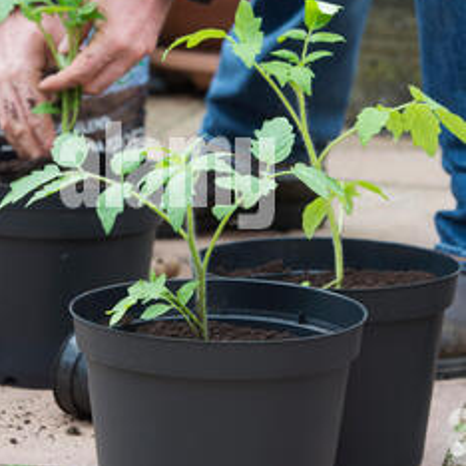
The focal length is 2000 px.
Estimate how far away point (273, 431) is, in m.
1.68
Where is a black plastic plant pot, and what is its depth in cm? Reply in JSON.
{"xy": [220, 425], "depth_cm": 167.4}
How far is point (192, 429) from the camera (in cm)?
167.9
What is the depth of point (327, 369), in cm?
168.9
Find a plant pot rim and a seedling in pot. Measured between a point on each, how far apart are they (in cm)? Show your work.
Plant pot rim: pixel (230, 355), depth: about 165.2 cm
Seedling in pot: pixel (166, 202), depth: about 164.4 cm
Gap in the image plane: about 13.7 cm
Depth gap = 165.2 - 164.4 = 0.8 cm
Total distance = sqrt(gap in the image plane^2 + depth gap^2) = sqrt(13.7^2 + 0.8^2) = 13.7 cm
